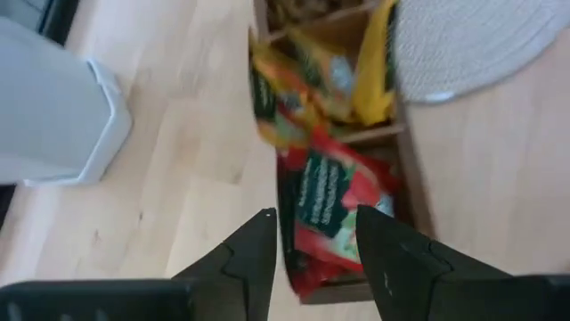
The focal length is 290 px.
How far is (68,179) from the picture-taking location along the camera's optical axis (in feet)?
0.826

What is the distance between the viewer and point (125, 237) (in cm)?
25.6

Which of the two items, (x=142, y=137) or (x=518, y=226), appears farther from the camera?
(x=142, y=137)

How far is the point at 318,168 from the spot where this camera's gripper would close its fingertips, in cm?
4.0

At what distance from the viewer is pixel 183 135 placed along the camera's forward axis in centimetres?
25.7

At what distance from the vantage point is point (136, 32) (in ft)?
0.968

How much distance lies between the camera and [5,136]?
0.601 feet

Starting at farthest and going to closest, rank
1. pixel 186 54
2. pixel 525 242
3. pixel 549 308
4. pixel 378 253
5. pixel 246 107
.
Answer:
pixel 186 54 > pixel 246 107 > pixel 525 242 > pixel 378 253 > pixel 549 308

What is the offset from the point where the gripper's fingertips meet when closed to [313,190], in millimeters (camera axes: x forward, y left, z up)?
(33, -3, 6)

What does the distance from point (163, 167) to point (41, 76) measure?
10.6cm

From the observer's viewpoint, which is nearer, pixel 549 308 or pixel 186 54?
pixel 549 308

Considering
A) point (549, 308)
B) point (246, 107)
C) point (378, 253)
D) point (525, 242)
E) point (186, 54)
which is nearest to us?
point (549, 308)

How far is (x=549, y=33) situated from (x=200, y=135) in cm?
26.5

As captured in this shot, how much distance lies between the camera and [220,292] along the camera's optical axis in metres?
0.046

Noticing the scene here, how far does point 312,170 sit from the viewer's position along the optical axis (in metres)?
0.145

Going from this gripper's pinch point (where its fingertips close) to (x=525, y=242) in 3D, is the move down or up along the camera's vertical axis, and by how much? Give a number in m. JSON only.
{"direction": "down", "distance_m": 0.030}

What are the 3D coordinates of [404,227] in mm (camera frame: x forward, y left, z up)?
(83, -34, -19)

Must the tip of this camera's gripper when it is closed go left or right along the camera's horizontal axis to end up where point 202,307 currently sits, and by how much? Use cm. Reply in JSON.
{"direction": "left", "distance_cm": 2.2}

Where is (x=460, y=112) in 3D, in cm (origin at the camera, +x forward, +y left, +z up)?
(19.8, -12.0, 3.5)

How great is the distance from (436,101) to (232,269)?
0.641 feet

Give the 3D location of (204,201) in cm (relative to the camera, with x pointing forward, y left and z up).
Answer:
(24.1, 6.9, -3.2)

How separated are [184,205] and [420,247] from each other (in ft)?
0.697

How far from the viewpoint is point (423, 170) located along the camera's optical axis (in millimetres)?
199

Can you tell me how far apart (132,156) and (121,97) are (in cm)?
5.9

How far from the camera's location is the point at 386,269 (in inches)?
3.17

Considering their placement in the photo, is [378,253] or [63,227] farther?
[63,227]

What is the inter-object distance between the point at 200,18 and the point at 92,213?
21.3 cm
